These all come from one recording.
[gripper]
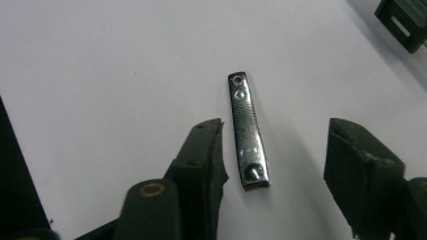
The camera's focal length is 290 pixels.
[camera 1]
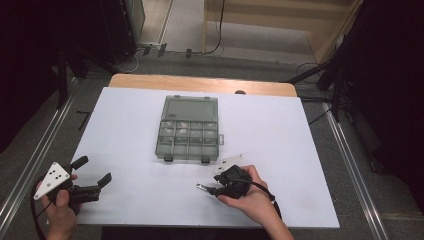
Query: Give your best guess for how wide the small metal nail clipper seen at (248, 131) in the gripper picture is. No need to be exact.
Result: 1 cm
